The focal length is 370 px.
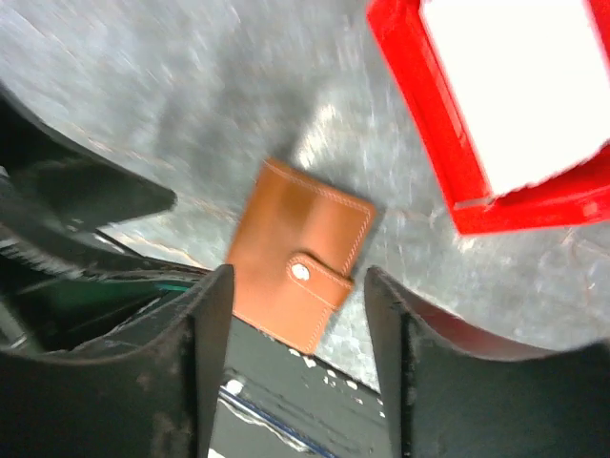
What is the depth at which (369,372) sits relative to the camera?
0.245 m

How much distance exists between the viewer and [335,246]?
219 millimetres

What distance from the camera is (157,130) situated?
26.3cm

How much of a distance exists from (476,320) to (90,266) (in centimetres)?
20.0

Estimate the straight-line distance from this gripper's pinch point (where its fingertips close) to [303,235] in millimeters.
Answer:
75

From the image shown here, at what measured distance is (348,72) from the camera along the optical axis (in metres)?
0.216

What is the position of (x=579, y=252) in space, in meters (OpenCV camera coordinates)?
(0.145, 0.012, 0.195)

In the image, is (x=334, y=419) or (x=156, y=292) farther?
(x=334, y=419)

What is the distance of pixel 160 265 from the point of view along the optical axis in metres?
0.159

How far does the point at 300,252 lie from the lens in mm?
225

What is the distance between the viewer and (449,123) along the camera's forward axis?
16.6 centimetres

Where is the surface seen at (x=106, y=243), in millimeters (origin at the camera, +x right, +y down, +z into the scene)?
(-157, 11, 296)

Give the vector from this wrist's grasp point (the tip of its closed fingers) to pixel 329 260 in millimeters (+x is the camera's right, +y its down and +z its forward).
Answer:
(17, 0, 72)

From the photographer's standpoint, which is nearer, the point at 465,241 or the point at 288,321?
the point at 465,241

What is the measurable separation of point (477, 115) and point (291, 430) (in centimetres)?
23.8

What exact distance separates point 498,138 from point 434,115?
1.29 inches

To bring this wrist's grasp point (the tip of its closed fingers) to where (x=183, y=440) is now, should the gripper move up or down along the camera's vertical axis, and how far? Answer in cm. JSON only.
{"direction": "down", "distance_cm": 3.1}

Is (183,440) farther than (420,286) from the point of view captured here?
No

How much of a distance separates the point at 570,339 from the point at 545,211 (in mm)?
105

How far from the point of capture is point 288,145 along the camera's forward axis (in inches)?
9.24

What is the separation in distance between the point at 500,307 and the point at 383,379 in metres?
0.130

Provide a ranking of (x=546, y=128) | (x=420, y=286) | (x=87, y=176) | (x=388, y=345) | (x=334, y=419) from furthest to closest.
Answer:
(x=334, y=419) > (x=420, y=286) > (x=87, y=176) > (x=546, y=128) > (x=388, y=345)

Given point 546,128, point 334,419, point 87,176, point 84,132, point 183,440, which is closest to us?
point 183,440

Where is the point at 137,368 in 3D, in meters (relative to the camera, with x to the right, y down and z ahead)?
(-0.028, 0.023, 0.062)

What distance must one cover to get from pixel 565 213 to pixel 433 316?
85 millimetres

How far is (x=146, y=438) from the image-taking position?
69 millimetres

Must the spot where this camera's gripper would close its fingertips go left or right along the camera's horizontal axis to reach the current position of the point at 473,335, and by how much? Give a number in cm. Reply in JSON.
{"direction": "right", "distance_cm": 3.9}
